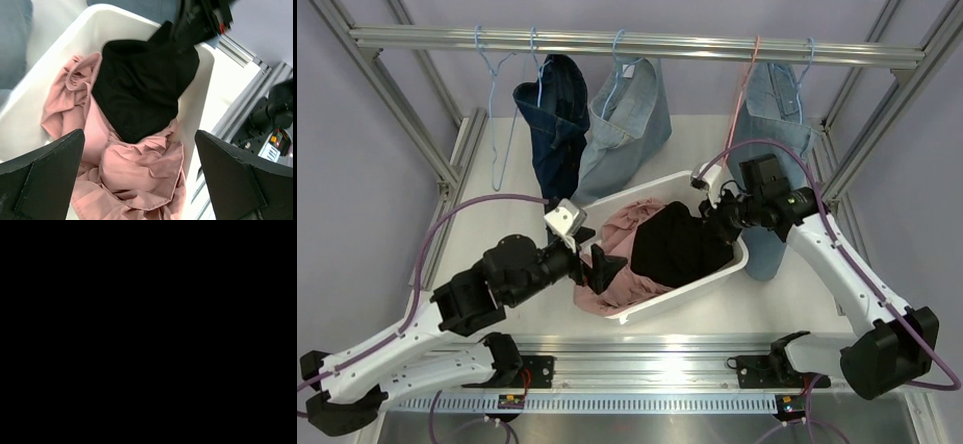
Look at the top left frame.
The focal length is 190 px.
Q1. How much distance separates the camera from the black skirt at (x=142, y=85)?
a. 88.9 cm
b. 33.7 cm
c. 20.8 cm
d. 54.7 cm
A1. b

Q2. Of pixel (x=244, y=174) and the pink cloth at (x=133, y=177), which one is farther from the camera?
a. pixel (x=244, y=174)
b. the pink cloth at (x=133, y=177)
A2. b

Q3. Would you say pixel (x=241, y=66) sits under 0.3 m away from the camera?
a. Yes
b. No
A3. b

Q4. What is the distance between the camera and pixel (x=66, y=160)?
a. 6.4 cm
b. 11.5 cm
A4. b

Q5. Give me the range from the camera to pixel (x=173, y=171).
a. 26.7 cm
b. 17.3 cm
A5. a

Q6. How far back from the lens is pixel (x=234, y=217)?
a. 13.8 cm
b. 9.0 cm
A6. b

